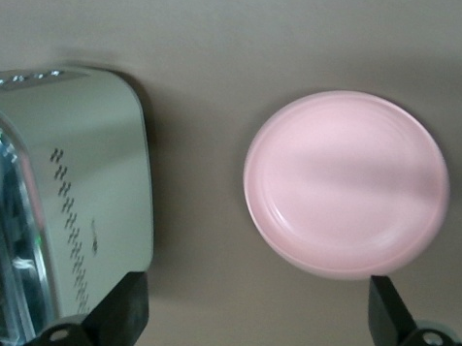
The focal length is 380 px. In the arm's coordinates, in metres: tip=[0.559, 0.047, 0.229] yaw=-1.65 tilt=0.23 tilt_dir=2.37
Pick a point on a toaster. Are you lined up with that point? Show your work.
Toaster: at (60, 193)
Going straight down, the gripper lands at: (306, 152)
Offset right in the picture ≈ -0.169 m
Offset up in the picture ≈ 0.007 m, after correcting for the viewing angle (in raw pixels, the point is below the landing spot)
Picture right, in the arm's axes = (cos(yaw), sin(yaw)) = (cos(-1.65), sin(-1.65)) = (-0.079, -0.997)
Picture up, in the arm's axes = (-sin(yaw), cos(yaw)) = (0.997, -0.079)
Move = offset right · picture right + offset up · picture up = -0.169 · (-0.079, -0.997) + 0.007 · (0.997, -0.079) = (0.020, 0.168) m
New position = tip + move = (0.559, 0.047) + (0.020, 0.168) = (0.579, 0.215) m
Distance to move = √(0.020² + 0.168²) = 0.169 m
Lined up (within 0.02 m)? 0.169 ≥ 0.02, so no
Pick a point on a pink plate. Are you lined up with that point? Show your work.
Pink plate: at (345, 178)
Going straight down, the gripper lands at: (306, 152)
Offset right in the picture ≈ 0.039 m
Offset up in the picture ≈ -0.028 m
Picture right, in the arm's axes = (cos(yaw), sin(yaw)) = (cos(-1.65), sin(-1.65)) = (-0.079, -0.997)
Picture up, in the arm's axes = (-sin(yaw), cos(yaw)) = (0.997, -0.079)
Move = offset right · picture right + offset up · picture up = 0.039 · (-0.079, -0.997) + (-0.028) · (0.997, -0.079) = (-0.031, -0.037) m
New position = tip + move = (0.559, 0.047) + (-0.031, -0.037) = (0.528, 0.010) m
Distance to move = √((-0.031)² + (-0.037)²) = 0.048 m
Lined up (within 0.02 m)? 0.048 ≥ 0.02, so no
